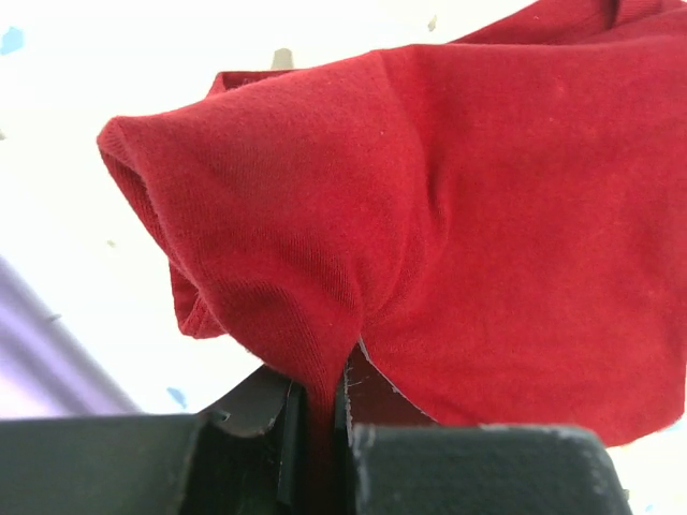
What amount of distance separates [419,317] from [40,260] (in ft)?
0.60

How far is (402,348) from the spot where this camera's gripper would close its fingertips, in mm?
39

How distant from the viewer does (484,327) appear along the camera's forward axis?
0.19 metres

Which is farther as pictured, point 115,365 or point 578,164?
point 115,365

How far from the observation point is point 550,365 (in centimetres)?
20.2

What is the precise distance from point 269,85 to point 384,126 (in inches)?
1.50

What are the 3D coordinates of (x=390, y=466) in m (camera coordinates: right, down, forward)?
(0.003, 0.015, 0.031)

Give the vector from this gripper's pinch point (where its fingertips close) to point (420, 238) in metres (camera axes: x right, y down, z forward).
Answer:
(0.035, -0.033, 0.010)

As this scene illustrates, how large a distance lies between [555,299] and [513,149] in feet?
0.24

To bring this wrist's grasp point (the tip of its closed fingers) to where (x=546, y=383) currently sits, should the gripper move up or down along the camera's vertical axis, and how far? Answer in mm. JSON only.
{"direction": "down", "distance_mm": 36}

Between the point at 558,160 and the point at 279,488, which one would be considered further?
the point at 558,160

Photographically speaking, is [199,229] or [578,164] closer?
[199,229]

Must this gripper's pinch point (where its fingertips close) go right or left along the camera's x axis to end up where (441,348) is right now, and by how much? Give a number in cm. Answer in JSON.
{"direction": "right", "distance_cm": 4.8}

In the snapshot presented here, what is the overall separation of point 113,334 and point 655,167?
0.880 feet

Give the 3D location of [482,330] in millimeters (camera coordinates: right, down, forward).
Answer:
(59, 31, 186)

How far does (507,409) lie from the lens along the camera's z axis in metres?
0.20

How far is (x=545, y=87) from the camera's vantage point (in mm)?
158

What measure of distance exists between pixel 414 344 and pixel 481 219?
2.32 inches

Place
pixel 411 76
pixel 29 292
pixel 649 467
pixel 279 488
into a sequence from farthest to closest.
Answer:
pixel 649 467 > pixel 29 292 > pixel 411 76 > pixel 279 488

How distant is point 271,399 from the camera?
81mm

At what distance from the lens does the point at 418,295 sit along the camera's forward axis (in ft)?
0.55

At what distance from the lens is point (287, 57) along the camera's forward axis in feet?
0.57

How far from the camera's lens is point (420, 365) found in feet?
0.58

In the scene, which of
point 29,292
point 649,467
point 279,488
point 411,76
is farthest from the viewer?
point 649,467

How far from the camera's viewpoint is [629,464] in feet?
0.87

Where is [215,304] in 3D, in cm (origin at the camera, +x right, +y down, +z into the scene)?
(-3.0, 1.0, 9.3)

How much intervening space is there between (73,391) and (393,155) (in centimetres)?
19.8
